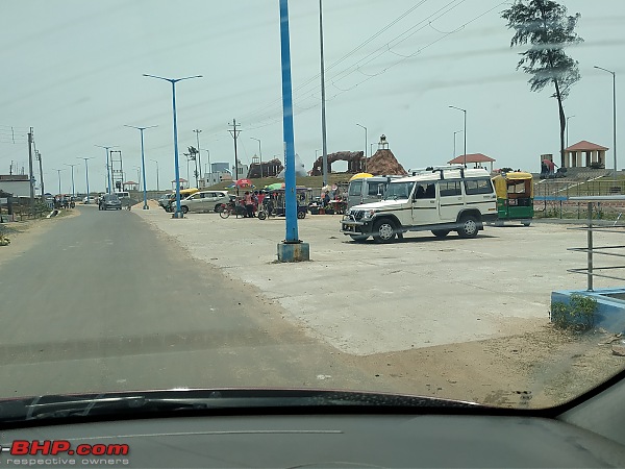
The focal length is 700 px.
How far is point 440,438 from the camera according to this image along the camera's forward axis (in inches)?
117

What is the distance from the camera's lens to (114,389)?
562cm

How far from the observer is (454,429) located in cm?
311

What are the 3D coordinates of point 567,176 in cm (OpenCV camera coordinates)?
(862, -196, 2319)

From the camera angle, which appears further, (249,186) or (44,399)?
(249,186)

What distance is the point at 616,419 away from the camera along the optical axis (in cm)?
299

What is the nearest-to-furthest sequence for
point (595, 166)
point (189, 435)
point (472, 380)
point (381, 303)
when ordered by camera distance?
1. point (189, 435)
2. point (472, 380)
3. point (381, 303)
4. point (595, 166)

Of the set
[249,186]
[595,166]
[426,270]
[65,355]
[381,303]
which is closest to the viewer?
[65,355]

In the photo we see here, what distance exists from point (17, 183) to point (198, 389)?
8014 cm

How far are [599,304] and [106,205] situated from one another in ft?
227

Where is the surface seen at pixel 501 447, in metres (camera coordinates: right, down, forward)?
(0.78, 0.88, 2.84)

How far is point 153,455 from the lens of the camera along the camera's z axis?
2786 millimetres

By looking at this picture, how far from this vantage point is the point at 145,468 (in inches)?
104

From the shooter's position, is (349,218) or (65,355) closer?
(65,355)

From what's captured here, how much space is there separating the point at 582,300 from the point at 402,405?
4.54 meters

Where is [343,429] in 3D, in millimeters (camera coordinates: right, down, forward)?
(139, 879, 3134)

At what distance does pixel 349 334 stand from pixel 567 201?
978cm

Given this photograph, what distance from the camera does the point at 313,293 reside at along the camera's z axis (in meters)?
11.3

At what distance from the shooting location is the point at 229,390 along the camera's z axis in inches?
137

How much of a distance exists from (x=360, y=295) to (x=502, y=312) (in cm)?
257

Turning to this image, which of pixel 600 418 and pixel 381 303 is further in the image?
pixel 381 303

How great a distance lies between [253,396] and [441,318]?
5.65m

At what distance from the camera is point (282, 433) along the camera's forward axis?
3.06 metres
